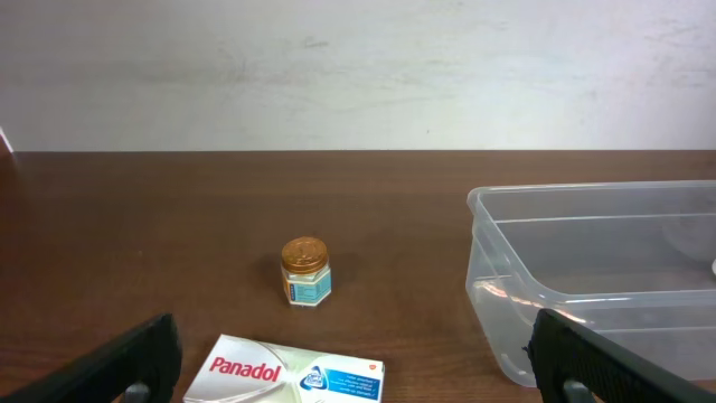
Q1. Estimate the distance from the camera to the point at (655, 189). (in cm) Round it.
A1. 32 cm

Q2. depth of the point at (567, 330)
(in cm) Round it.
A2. 8 cm

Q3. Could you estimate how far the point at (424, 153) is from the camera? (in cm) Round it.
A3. 62 cm

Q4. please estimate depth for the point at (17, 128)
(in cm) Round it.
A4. 60 cm

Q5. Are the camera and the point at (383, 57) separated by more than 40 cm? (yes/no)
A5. yes

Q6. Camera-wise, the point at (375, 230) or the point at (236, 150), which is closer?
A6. the point at (375, 230)

